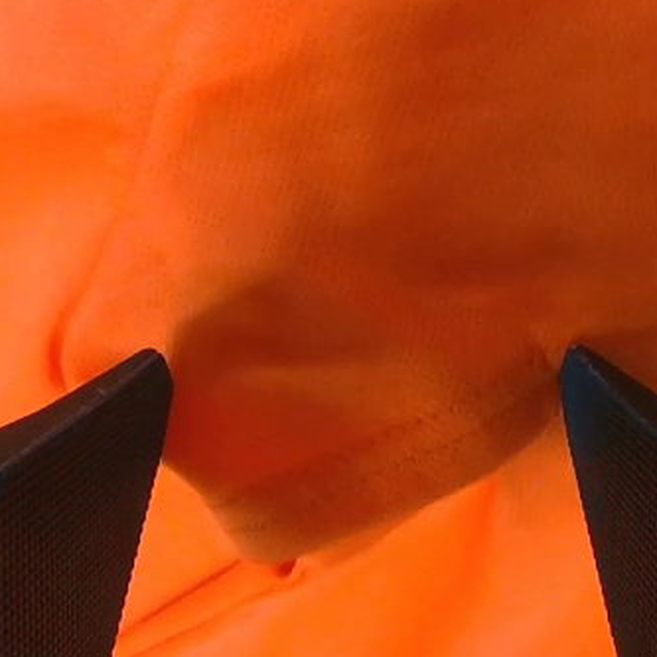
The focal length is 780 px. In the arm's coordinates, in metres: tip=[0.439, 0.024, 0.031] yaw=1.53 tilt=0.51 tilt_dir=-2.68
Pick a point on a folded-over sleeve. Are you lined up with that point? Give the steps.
Folded-over sleeve: pixel (407, 279)
Spot straight below the gripper: (360, 365)
Gap right in the image ≈ 0.009 m
Gap up in the image ≈ 0.019 m
Image right, in the arm's axes = (cos(yaw), sin(yaw)) = (cos(1.53), sin(1.53)) = (0.041, 0.999)
Image up, in the arm's axes = (-sin(yaw), cos(yaw)) = (-0.999, 0.041)
Move = gap right * image right + gap up * image up = 0.009 * (0.041, 0.999) + 0.019 * (-0.999, 0.041) = (-0.019, 0.010) m
Goal = tip + move = (0.439, 0.024) + (-0.019, 0.010) = (0.420, 0.034) m
Distance to move = sqrt((-0.019)^2 + 0.010^2) = 0.021 m
Lined up (within 0.02 m)? 0.021 >= 0.02, so no
